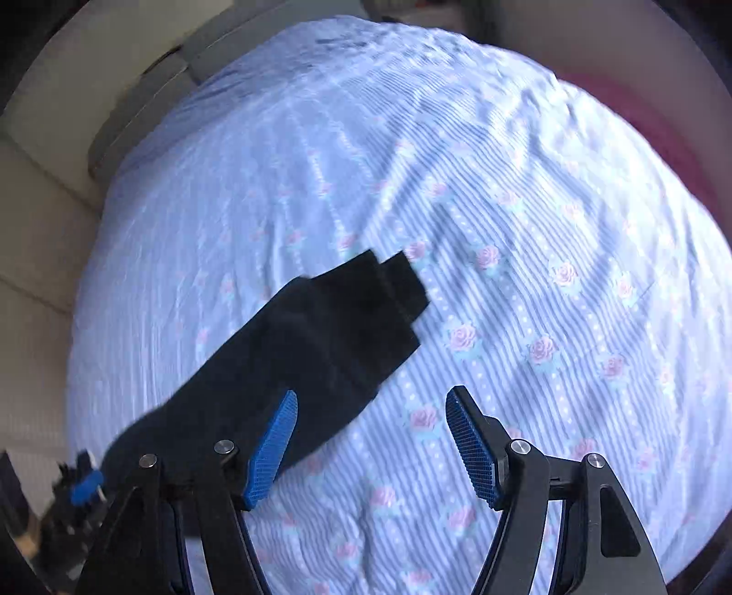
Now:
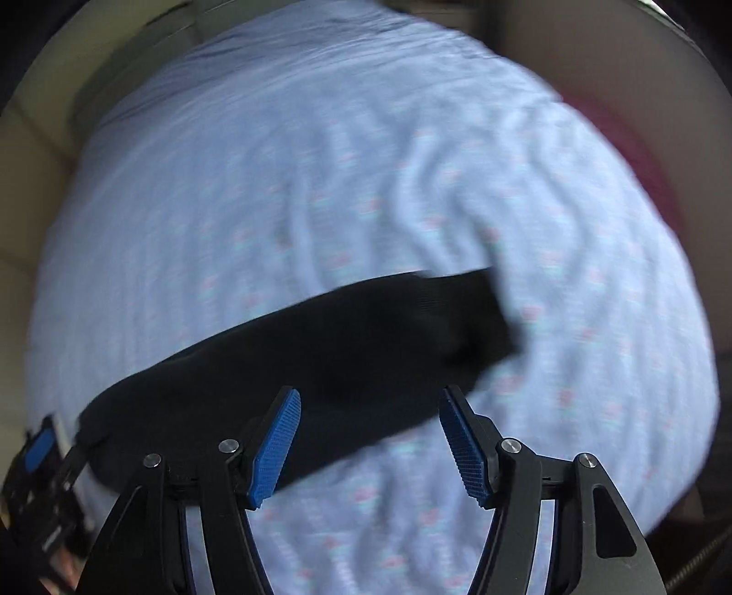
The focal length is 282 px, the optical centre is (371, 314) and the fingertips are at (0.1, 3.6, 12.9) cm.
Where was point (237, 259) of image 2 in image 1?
[227, 310]
